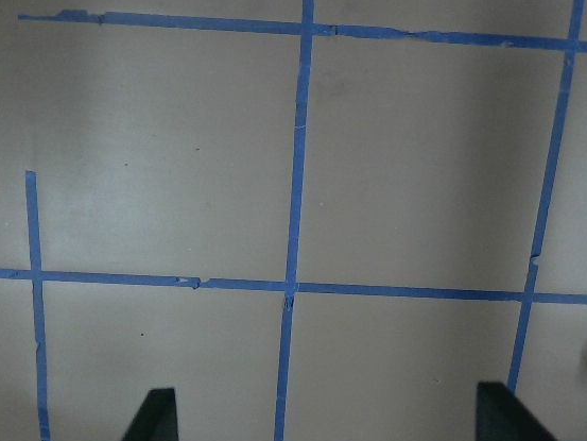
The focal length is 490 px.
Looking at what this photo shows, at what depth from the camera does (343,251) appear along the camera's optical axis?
0.480 metres

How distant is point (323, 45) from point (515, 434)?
1.235 ft

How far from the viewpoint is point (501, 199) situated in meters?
0.472

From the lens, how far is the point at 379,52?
1.432 feet

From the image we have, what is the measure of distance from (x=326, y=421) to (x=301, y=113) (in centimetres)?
32.2

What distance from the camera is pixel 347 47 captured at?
1.426 feet

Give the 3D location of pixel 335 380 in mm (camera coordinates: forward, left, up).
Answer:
(513, -44, -167)

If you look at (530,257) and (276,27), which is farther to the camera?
(530,257)

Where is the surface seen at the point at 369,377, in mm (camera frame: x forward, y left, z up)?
(514, -80, -164)

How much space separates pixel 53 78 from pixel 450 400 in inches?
19.79

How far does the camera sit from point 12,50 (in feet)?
1.400

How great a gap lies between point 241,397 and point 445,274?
0.804 ft

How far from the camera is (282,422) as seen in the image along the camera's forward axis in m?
0.523

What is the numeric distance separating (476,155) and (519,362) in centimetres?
22.5

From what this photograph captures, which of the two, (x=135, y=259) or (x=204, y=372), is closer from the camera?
(x=135, y=259)

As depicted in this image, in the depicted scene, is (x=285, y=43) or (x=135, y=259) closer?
(x=285, y=43)

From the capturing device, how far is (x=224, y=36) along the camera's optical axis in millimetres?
429

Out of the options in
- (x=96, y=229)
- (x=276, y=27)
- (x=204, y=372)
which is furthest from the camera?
(x=204, y=372)

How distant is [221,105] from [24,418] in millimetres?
386

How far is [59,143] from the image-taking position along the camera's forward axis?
1.468 ft

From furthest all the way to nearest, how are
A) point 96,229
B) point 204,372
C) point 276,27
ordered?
point 204,372
point 96,229
point 276,27

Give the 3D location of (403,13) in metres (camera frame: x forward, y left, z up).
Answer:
(0.429, -0.097, 0.182)

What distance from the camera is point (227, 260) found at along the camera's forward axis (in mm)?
479
